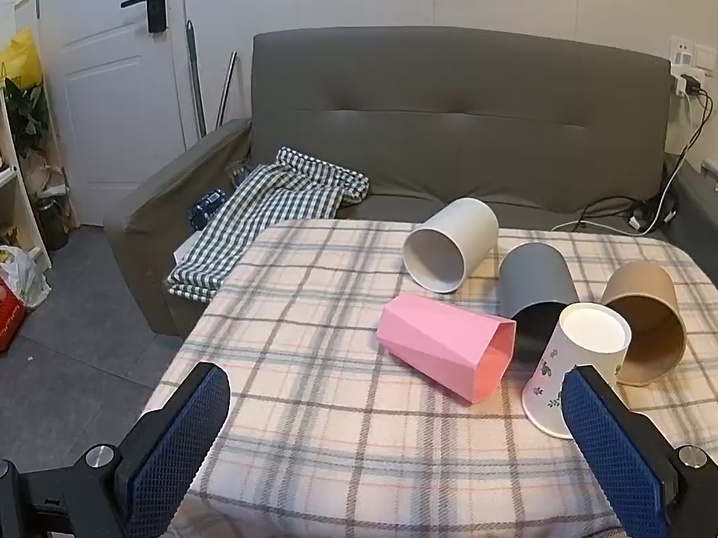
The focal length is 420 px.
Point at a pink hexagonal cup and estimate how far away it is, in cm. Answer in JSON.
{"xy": [461, 348], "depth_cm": 28.1}
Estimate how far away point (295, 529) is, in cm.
22.3
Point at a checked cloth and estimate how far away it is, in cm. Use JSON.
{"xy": [339, 444], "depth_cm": 27.1}
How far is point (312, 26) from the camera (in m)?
1.07
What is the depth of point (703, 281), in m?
0.43
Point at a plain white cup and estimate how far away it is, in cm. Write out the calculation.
Pixel: (442, 246)
Edge pixels: (416, 281), (484, 204)
Size in the image = sqrt((484 - 416)^2 + (281 - 204)^2) = 103 px
True size ≈ 11.3 cm
Distance from the camera = focal length * true size / size in the image = 420 * 11.3 / 103 = 46.1 cm
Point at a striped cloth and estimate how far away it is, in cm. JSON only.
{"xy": [301, 187], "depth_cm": 100.2}
